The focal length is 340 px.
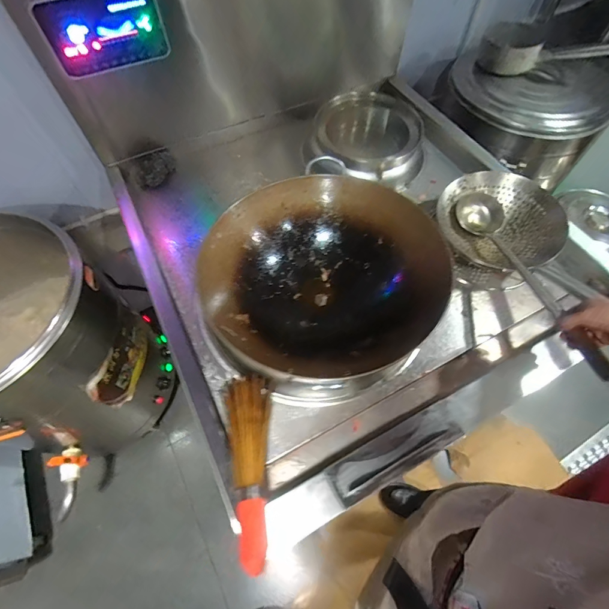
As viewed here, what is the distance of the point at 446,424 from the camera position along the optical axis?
63.5 cm

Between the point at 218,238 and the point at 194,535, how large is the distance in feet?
3.598

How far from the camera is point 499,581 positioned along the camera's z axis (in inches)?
10.81

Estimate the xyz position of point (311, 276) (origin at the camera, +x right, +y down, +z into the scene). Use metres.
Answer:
(0.017, -0.069, 0.843)

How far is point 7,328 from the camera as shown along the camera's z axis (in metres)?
1.051

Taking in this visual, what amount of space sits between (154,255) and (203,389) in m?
0.376

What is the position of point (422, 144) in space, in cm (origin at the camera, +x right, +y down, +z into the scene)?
(38.6, -52.3, 111.7)

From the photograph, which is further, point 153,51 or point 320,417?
point 153,51

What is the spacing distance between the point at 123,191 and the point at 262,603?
1.367 metres

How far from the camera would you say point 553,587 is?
0.790 feet

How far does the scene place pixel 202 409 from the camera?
0.655 m

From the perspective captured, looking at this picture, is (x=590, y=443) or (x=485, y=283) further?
(x=590, y=443)

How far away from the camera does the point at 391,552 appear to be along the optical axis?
23.29 inches

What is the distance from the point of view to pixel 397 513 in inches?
49.79

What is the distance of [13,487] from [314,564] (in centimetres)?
103.8

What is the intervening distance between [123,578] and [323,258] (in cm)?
136.5

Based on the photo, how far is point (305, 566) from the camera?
1.186m

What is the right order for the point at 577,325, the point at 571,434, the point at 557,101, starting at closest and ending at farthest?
the point at 577,325 → the point at 557,101 → the point at 571,434

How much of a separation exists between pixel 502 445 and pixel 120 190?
1.631 meters

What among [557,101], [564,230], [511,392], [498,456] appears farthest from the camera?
[498,456]

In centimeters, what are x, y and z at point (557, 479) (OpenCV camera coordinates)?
(97.3, 67.5, 131.4)

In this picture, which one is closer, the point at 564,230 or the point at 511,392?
the point at 511,392

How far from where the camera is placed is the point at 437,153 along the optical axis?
1113 millimetres
